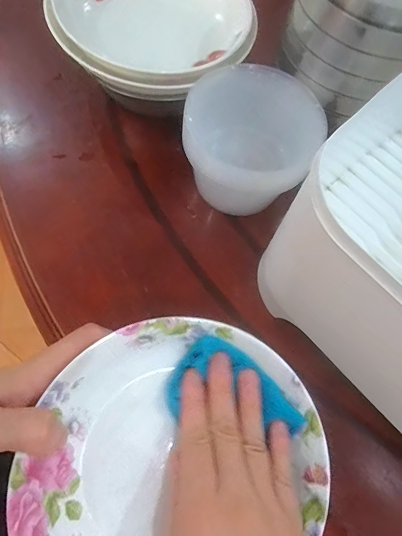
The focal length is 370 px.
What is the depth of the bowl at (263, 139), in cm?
33.6
